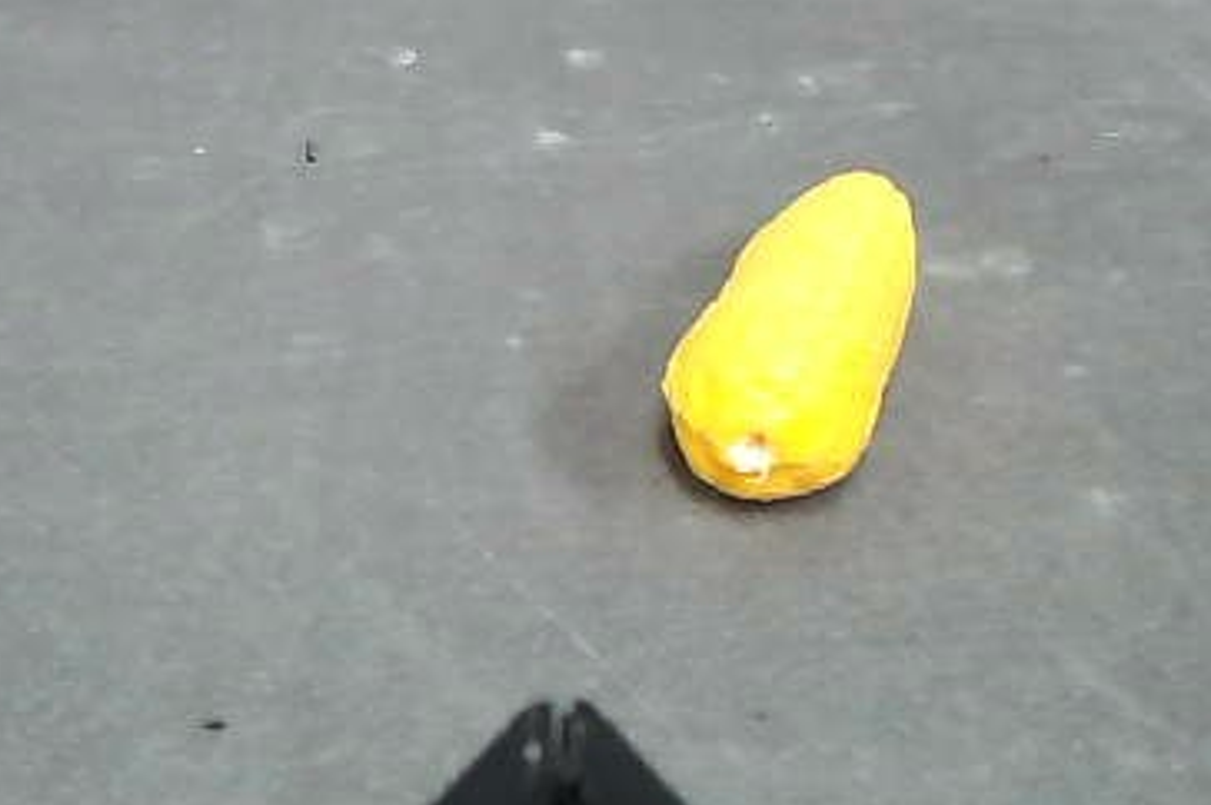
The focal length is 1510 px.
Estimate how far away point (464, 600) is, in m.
0.31
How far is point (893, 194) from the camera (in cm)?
39.8
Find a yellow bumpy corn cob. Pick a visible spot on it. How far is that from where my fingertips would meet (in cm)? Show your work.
Where the fingertips would meet: at (556, 752), depth ≈ 13.3 cm
Yellow bumpy corn cob: at (796, 340), depth ≈ 32.9 cm
Forward = object depth − fingertip depth = 32.9 − 13.3 = 19.6 cm
Right of the fingertips ≈ 5.2 cm
Down from the fingertips ≈ -5.0 cm
Straight-line distance = √(forward² + right² + down²) = √(19.6² + 5.2² + (-5.0)²) = 20.9 cm
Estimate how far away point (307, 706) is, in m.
0.28
